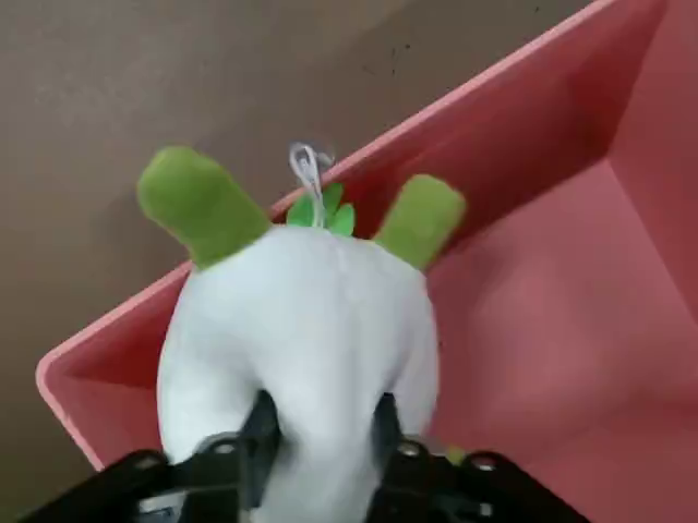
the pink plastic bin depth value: 27.6 cm.
